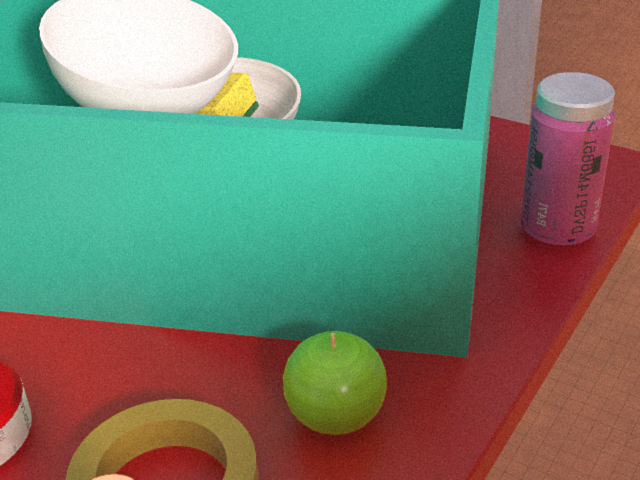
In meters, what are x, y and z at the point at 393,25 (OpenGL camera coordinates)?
(0.064, 0.187, -0.827)

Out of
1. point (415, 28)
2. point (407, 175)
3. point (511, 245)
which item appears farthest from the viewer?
point (415, 28)

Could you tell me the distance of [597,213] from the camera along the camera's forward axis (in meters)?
0.740

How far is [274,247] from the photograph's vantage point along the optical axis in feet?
2.057

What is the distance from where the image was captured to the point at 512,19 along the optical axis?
186.4 cm

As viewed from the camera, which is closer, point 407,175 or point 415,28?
point 407,175

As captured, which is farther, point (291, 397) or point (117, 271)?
point (117, 271)

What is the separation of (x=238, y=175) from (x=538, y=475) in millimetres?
963

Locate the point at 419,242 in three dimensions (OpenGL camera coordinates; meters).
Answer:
(0.063, -0.002, -0.602)

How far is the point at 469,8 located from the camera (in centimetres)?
80.5

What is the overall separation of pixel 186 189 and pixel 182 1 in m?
0.213

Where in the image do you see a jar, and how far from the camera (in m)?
(567, 158), 0.697 m

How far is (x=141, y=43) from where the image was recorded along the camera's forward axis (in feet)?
2.515

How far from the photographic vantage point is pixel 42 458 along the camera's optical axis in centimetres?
59.2

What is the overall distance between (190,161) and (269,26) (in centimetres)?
29.0

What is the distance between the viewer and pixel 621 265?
1796 millimetres

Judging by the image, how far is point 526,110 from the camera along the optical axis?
1.848m

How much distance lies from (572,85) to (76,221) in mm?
369
